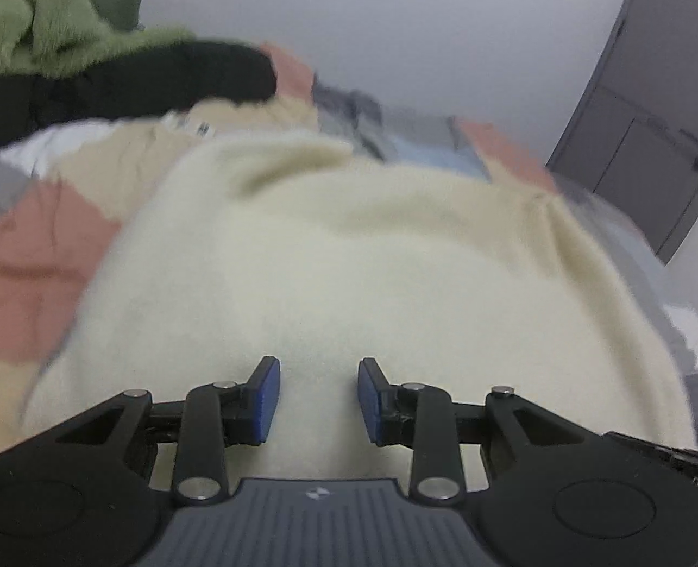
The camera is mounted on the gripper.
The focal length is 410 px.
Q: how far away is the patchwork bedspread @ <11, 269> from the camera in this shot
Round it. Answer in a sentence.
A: The patchwork bedspread @ <11, 269> has a depth from the camera of 19 centimetres.
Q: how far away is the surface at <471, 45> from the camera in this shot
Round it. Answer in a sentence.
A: The surface at <471, 45> has a depth from the camera of 154 centimetres.
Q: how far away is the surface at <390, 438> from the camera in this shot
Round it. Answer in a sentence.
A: The surface at <390, 438> has a depth from the camera of 10 centimetres.
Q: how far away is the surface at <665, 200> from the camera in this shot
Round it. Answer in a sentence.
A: The surface at <665, 200> has a depth from the camera of 118 centimetres.
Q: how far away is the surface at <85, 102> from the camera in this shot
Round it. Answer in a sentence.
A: The surface at <85, 102> has a depth from the camera of 37 centimetres.
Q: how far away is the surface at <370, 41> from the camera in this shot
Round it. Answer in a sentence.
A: The surface at <370, 41> has a depth from the camera of 152 centimetres.
